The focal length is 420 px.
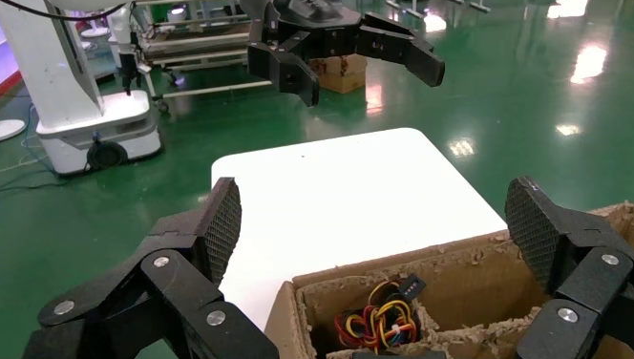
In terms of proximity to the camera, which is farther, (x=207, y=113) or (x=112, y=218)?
(x=207, y=113)

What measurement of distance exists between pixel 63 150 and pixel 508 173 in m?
2.450

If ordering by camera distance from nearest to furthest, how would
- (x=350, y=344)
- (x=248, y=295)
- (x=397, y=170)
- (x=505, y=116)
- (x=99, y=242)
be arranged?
1. (x=350, y=344)
2. (x=248, y=295)
3. (x=397, y=170)
4. (x=99, y=242)
5. (x=505, y=116)

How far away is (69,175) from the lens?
8.192ft

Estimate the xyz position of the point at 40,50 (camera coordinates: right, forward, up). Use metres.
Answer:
(-1.354, 2.102, 0.637)

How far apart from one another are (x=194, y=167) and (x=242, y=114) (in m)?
0.694

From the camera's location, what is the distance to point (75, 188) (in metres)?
2.388

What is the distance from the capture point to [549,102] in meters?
2.885

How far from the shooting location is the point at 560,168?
2.238 metres

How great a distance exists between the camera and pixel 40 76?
2.167 m

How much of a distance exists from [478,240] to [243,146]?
2.332 m

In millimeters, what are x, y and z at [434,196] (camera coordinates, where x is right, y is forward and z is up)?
(269, 937, -38)

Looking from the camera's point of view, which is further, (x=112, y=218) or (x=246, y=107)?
(x=246, y=107)

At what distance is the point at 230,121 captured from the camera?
291.7 cm

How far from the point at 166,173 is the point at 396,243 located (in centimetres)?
192.8

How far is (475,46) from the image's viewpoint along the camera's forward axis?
12.841 ft

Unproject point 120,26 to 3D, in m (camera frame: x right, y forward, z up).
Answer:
(-0.985, 2.130, 0.772)

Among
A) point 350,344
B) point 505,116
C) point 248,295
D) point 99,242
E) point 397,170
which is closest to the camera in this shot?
point 350,344

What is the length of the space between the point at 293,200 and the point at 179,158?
5.886 feet

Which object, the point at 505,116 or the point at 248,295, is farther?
the point at 505,116

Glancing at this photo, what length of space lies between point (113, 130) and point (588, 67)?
364.8 cm

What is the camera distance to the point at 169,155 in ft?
8.589

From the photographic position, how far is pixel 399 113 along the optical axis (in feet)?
9.444
